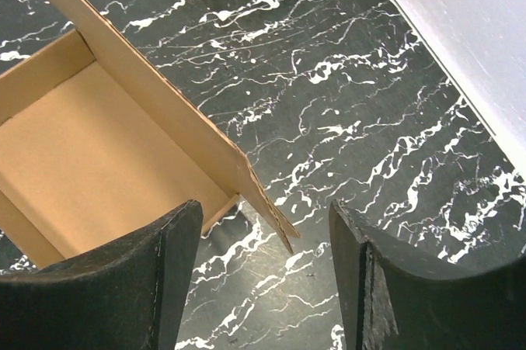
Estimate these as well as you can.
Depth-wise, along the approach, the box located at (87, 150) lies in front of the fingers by 19.2cm.
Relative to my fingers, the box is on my left.
